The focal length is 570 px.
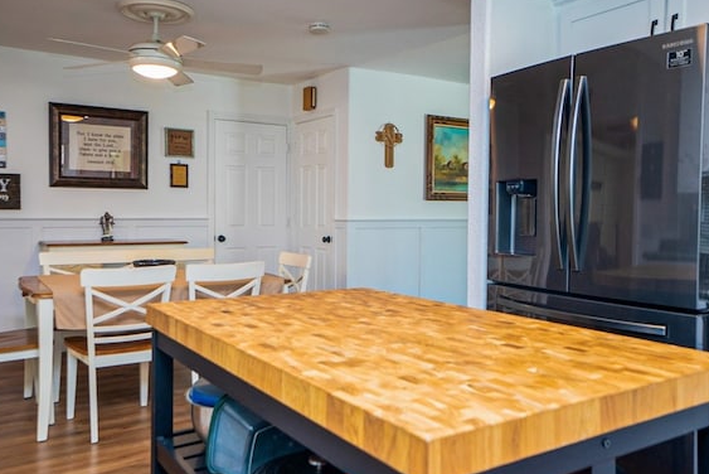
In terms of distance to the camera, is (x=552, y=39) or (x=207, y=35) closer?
(x=552, y=39)

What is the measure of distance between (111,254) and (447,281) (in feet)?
9.99

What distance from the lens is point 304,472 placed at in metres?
1.13

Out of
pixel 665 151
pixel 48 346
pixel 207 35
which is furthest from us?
pixel 207 35

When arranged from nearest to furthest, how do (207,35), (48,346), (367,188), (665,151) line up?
(665,151), (48,346), (207,35), (367,188)

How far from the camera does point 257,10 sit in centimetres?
344

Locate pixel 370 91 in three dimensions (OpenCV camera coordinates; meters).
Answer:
(0.14, -1.27, 4.95)

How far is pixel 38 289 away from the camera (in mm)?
2851

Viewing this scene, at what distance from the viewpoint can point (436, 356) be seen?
3.00 ft

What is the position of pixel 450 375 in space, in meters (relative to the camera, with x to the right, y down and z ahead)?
(0.13, 0.19, 0.80)

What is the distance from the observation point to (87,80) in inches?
177

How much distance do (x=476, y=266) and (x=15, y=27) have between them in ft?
11.1

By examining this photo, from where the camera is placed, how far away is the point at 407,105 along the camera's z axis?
5.18 m

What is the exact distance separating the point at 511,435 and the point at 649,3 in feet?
8.29

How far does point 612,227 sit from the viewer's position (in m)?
2.04

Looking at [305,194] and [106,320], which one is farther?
[305,194]

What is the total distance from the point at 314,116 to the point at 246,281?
8.14 feet

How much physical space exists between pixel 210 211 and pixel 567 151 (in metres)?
3.63

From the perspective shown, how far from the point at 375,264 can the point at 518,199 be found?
102 inches

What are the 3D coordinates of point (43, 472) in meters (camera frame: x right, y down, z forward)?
(-1.29, 0.97, 2.35)

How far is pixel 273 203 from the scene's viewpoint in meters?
5.49

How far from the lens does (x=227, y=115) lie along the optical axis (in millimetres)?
5173
